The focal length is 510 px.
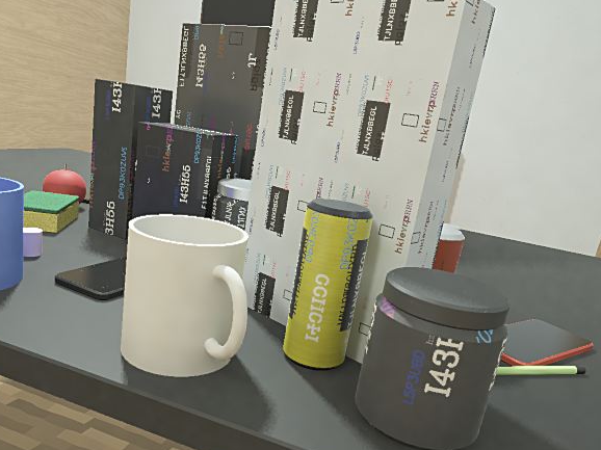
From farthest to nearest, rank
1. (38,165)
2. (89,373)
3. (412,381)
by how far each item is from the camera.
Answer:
(38,165) > (89,373) > (412,381)

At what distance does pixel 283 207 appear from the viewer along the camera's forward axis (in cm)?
47.8

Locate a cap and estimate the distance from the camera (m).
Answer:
(32, 242), 0.558 m

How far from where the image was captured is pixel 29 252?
55.8 centimetres

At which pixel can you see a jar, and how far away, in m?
(432,358), 0.308 m

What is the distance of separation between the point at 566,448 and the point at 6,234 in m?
0.49

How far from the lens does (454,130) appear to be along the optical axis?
406mm

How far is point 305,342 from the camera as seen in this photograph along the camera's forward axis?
0.40 metres

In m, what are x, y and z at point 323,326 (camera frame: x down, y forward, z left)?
(0.081, 0.397, -0.018)

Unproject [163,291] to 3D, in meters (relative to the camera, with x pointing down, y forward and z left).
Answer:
(0.047, 0.351, 0.096)

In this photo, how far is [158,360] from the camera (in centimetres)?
36.2

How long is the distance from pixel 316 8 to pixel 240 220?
22.9cm

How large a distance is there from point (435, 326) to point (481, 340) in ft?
0.10

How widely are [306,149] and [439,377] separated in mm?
232

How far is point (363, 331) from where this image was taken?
16.93 inches

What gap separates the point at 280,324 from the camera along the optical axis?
48.8cm

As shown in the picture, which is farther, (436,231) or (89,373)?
(436,231)

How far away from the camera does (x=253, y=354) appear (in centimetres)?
41.8

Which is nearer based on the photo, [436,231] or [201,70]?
[436,231]
